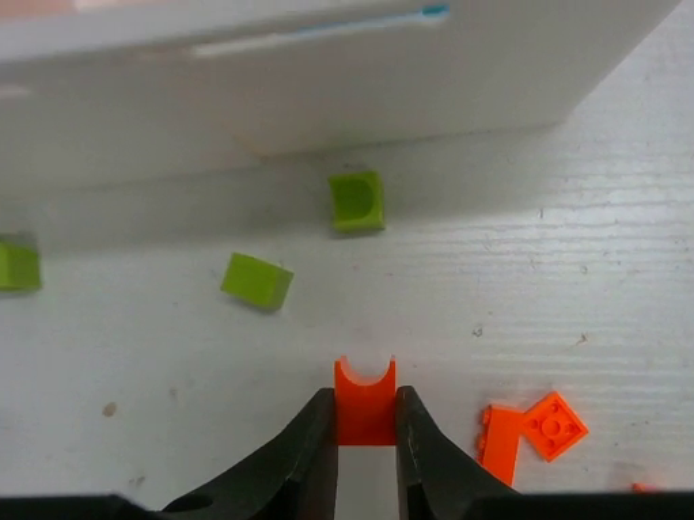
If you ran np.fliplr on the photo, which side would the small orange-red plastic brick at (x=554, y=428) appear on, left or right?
left

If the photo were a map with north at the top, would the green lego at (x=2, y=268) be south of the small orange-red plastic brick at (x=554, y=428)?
no

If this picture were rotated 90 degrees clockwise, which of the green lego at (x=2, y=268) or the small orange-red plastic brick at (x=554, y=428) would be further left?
the small orange-red plastic brick

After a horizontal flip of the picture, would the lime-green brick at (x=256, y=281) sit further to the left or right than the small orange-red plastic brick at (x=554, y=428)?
right

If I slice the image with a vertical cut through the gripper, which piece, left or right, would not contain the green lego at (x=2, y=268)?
right

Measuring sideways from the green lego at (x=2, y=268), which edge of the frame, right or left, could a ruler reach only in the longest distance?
right

